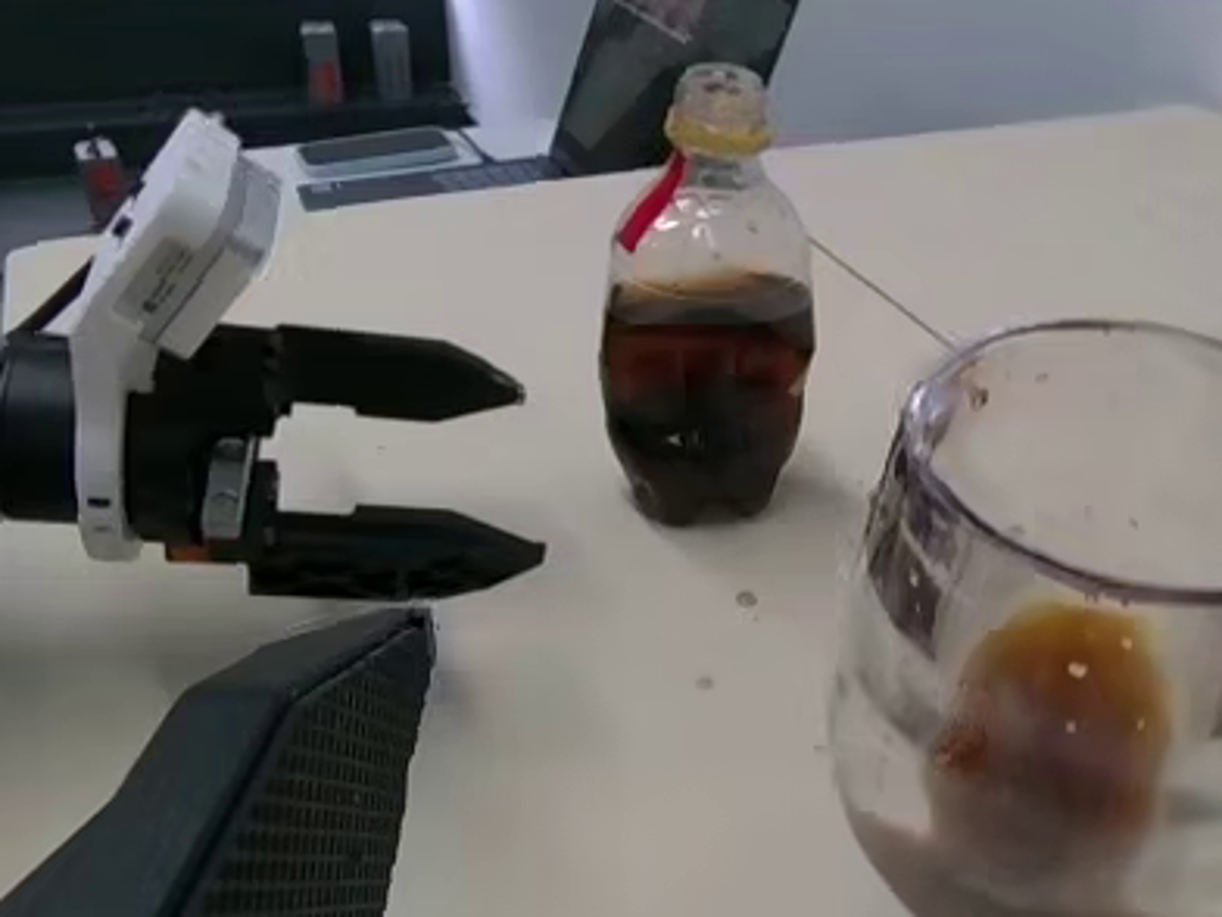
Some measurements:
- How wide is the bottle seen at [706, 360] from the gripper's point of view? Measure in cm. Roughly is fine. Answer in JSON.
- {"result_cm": 6}
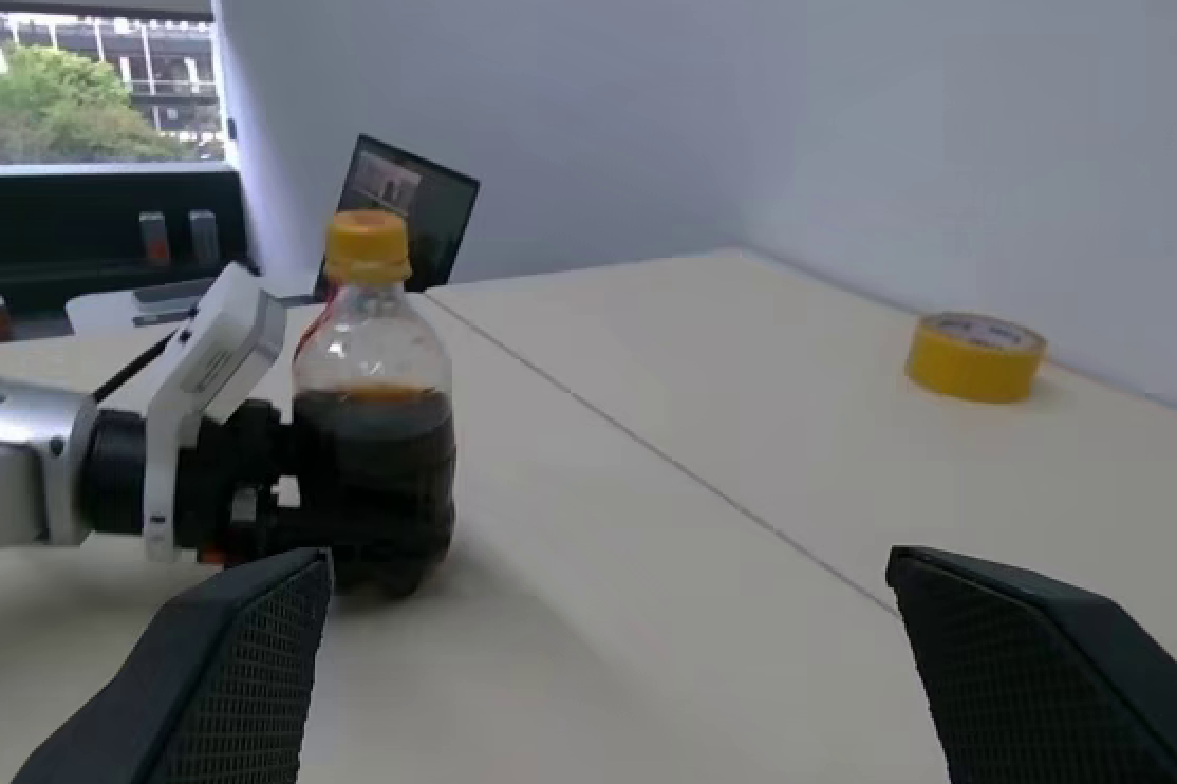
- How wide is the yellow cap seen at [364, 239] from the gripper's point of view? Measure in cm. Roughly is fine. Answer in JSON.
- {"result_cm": 3}
